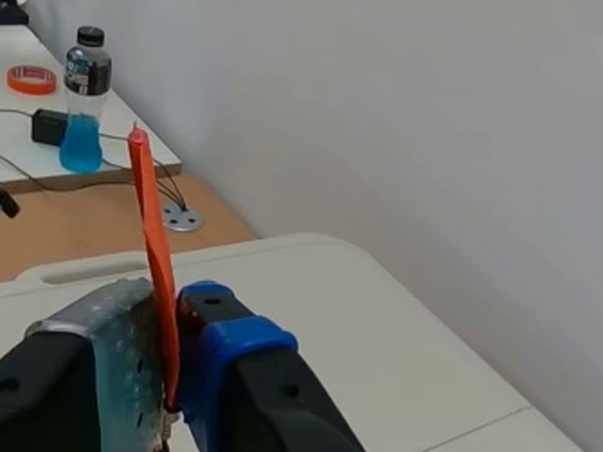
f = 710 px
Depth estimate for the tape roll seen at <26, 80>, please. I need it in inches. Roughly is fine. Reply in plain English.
From the lens, the tape roll seen at <26, 80> is about 51in away.
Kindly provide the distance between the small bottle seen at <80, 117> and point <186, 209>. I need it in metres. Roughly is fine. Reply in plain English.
The real-world distance between the small bottle seen at <80, 117> and point <186, 209> is approximately 0.22m.
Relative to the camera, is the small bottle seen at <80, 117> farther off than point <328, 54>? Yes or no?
yes
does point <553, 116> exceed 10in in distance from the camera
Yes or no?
yes
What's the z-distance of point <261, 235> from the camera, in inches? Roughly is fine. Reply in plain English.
From the viewpoint of this photo, point <261, 235> is 43in away.
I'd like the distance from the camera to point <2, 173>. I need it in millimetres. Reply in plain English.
The z-distance from the camera to point <2, 173> is 1048mm.
